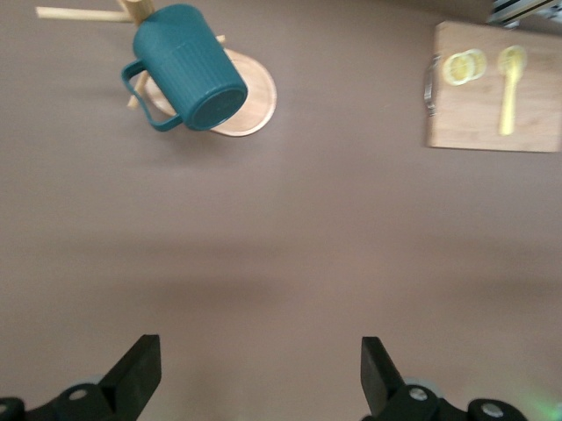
gripper advance to level with the cup at 176,46: 173 mm.
wrist-cam vertical offset from the gripper's centerline to the cup at 176,46: Up: 207 mm.
the cup at 176,46 sideways distance from gripper: Left: 91 mm.
